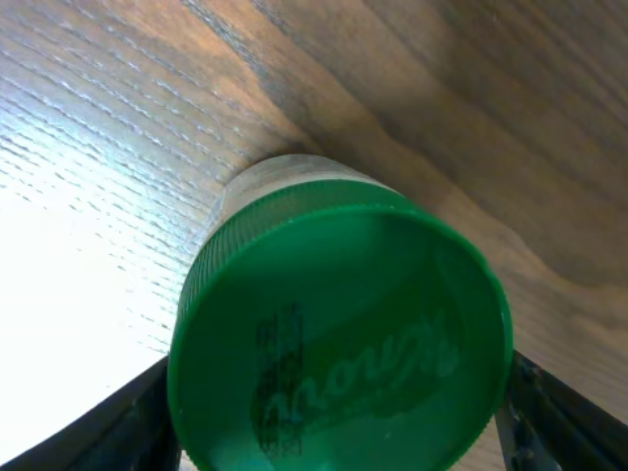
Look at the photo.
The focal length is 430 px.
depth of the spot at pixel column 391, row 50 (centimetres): 14.4
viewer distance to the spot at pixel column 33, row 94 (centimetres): 13.1
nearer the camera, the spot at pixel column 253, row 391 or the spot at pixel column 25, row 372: spot at pixel column 253, row 391
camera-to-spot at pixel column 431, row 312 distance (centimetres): 8.0
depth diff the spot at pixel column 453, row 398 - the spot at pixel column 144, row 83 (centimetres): -5.2
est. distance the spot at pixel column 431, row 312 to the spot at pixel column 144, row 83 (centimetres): 11.2
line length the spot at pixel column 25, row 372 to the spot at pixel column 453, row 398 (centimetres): 14.9
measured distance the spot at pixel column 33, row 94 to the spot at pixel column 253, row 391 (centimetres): 11.4
